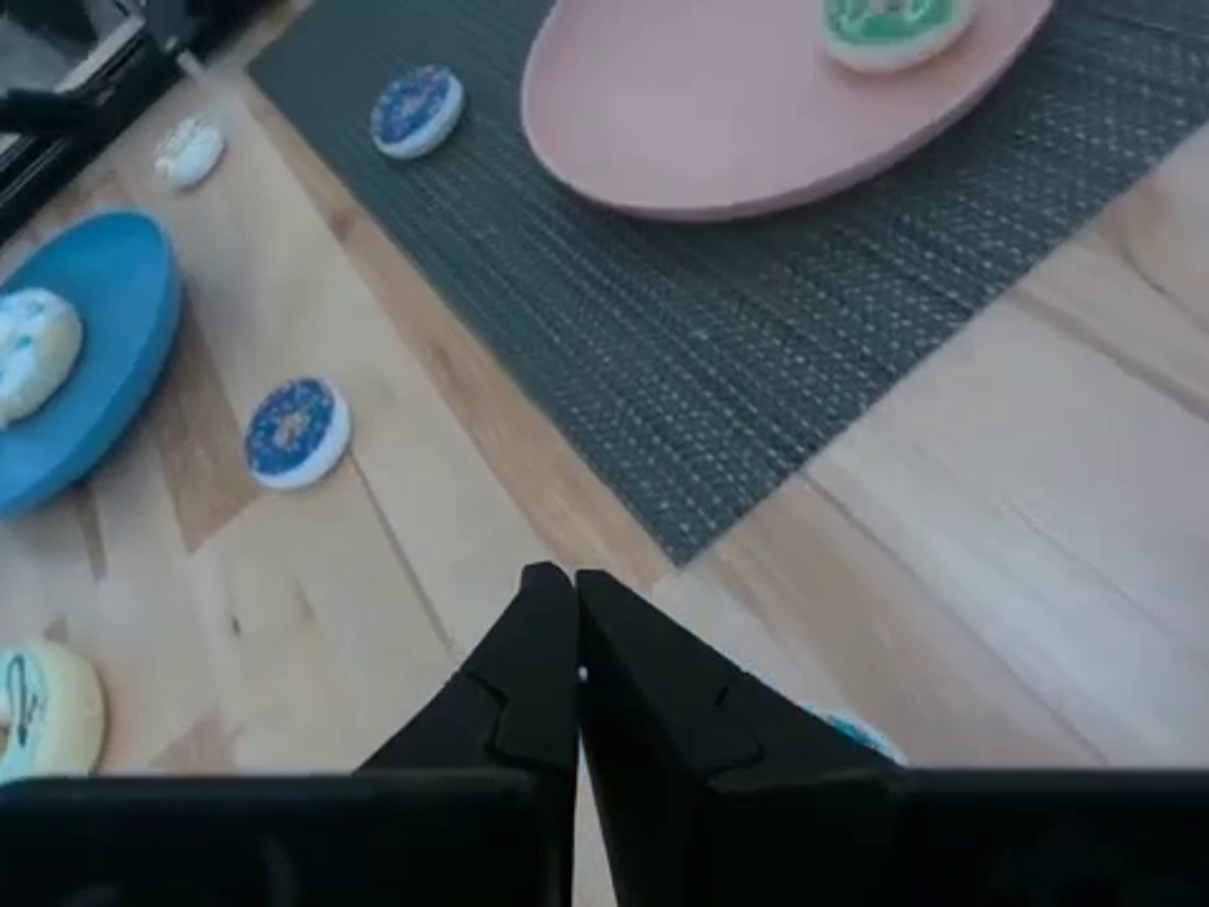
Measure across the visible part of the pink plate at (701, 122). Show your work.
Real size ≈ 16.8 cm
Opposite edges: (522, 110), (965, 110)
Apparent size = 965 − 522 = 443 px
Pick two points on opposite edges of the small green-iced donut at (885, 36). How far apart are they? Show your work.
Real size ≈ 4.4 cm
Opposite edges: (822, 36), (960, 36)
Apparent size = 960 − 822 = 138 px
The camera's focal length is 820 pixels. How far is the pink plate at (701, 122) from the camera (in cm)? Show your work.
Distance from the camera = focal length × real size / apparent size = 820 × 16.8 / 443 = 31.1 cm
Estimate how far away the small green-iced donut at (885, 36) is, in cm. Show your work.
Distance from the camera = focal length × real size / apparent size = 820 × 4.4 / 138 = 26.1 cm
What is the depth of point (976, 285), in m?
0.246
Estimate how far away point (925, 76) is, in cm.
27.5
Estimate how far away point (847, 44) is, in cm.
28.4
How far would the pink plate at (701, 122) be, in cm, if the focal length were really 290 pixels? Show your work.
Distance from the camera = focal length × real size / apparent size = 290 × 16.8 / 443 = 11.0 cm
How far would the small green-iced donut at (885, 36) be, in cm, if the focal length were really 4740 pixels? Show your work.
Distance from the camera = focal length × real size / apparent size = 4740 × 4.4 / 138 = 151.1 cm
